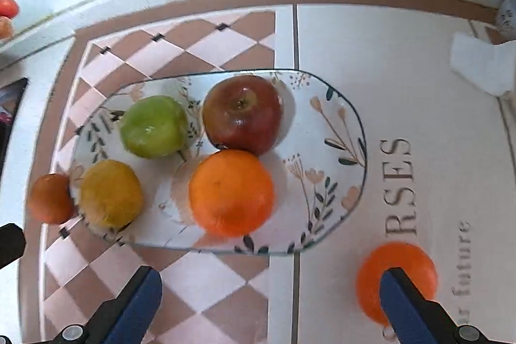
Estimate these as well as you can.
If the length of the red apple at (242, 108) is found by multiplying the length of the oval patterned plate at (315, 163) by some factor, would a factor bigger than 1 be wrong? Yes
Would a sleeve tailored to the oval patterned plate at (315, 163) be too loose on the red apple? Yes
